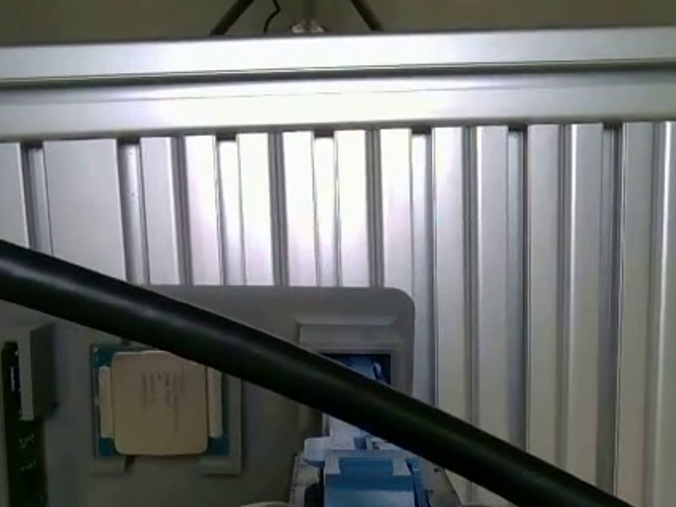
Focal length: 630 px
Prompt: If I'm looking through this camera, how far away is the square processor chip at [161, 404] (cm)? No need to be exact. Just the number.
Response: 24

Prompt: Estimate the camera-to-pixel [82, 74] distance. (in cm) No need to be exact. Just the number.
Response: 25

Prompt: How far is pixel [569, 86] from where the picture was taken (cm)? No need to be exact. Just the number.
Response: 27

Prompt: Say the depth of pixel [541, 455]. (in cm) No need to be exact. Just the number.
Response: 27

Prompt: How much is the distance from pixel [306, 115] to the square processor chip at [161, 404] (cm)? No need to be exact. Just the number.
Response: 13

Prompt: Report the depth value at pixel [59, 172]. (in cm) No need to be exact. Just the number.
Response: 25

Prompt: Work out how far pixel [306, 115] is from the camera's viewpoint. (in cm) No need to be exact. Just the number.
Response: 26

